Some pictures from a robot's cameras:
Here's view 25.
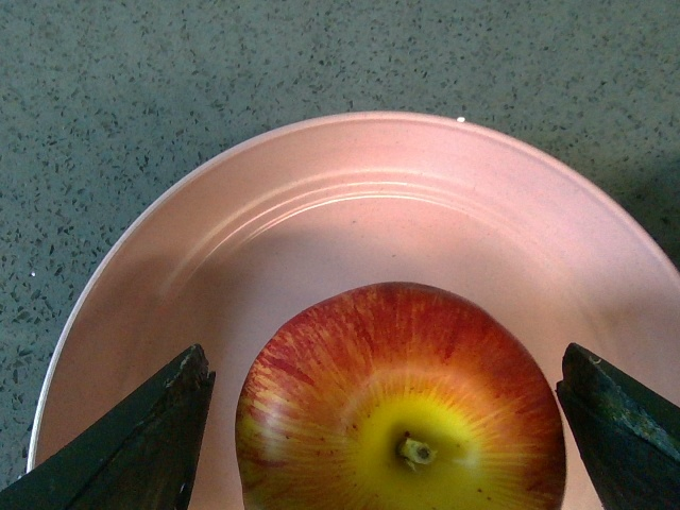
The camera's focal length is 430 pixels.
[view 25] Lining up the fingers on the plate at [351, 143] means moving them 0.5 centimeters to the left and 3.0 centimeters up.
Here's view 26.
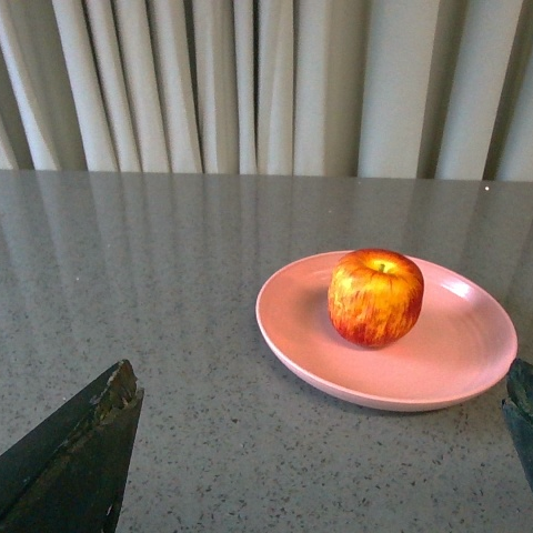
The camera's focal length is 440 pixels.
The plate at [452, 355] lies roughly 26.4 centimeters from the fingertips.
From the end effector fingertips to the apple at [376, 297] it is 21.1 centimeters.
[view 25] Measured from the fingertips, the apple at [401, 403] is 2.1 centimeters away.
